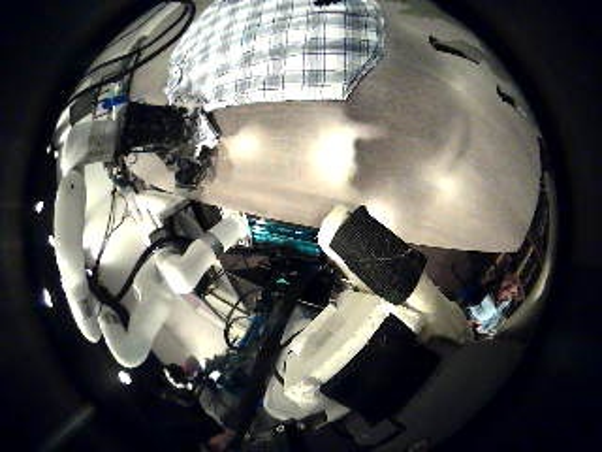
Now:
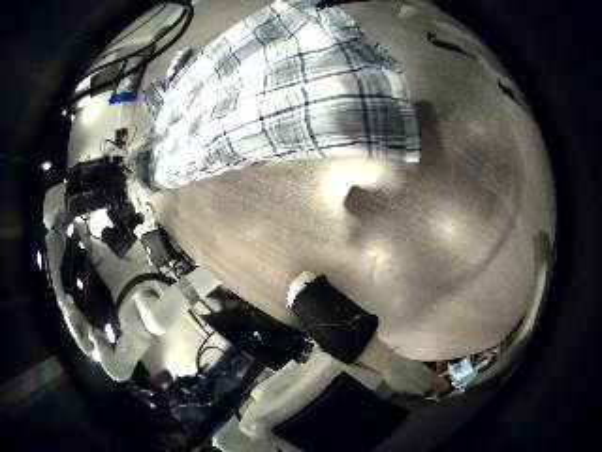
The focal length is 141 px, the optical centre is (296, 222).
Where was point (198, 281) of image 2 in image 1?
[221, 232]
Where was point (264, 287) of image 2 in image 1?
[294, 184]
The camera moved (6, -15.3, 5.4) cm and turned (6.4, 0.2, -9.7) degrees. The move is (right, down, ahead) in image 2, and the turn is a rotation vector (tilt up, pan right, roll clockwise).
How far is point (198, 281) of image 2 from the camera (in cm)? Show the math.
Same point in image 1: (221, 232)
Lens distortion: too large to triangulate
Depth by eye ≈ 38.6 cm
